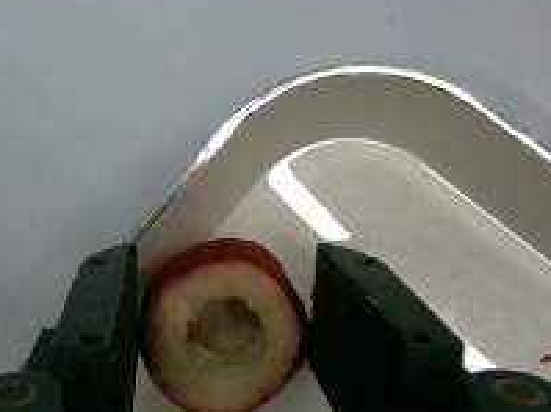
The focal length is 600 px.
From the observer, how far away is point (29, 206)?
0.123 meters

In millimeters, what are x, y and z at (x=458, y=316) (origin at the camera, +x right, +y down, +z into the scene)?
(33, 21, 118)

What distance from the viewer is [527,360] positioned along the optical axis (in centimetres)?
11.7

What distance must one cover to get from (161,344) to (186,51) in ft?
0.226

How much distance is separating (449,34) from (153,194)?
0.067 metres

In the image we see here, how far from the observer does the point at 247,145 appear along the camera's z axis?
0.112 meters

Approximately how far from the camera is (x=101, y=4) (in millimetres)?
129

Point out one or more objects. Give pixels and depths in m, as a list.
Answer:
- cored fruit (225,324): 0.086 m

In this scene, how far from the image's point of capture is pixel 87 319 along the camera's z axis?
0.232 ft

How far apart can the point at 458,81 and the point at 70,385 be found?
9.6cm

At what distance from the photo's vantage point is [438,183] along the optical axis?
0.398 ft

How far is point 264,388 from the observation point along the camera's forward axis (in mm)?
82

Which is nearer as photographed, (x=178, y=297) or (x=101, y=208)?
(x=178, y=297)

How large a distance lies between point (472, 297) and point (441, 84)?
0.040m

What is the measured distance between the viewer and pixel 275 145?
118 mm

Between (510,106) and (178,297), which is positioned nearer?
(178,297)

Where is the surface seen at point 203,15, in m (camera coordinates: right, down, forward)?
(-0.016, -0.040, 0.129)
